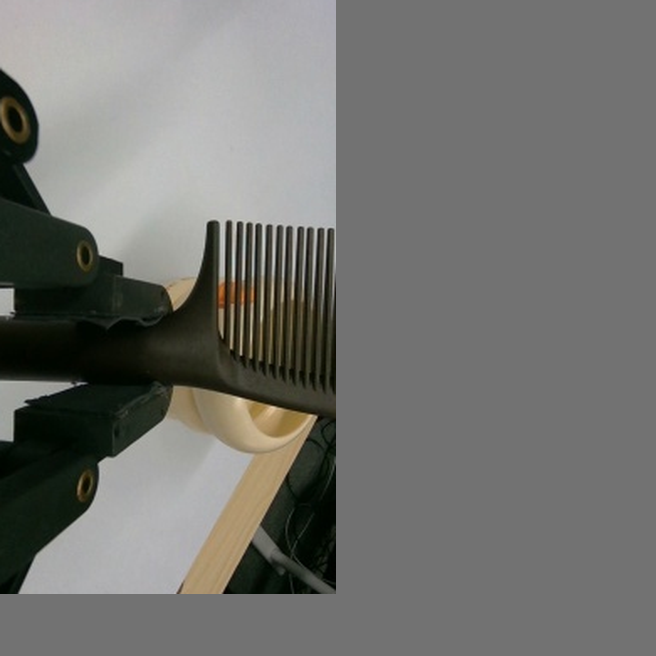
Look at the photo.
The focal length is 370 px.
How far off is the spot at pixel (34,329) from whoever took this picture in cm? About 9.6 centimetres.
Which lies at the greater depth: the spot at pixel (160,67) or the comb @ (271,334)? My answer is the spot at pixel (160,67).
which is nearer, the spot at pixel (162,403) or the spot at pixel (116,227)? Closer: the spot at pixel (162,403)
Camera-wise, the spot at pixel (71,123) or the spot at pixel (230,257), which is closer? I'd say the spot at pixel (230,257).
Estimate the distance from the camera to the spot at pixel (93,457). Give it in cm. 7.0 centimetres or so.
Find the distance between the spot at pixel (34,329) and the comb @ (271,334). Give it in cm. The distance is about 6.2 centimetres.
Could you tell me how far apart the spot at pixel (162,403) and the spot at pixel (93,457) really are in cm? 2.8 centimetres
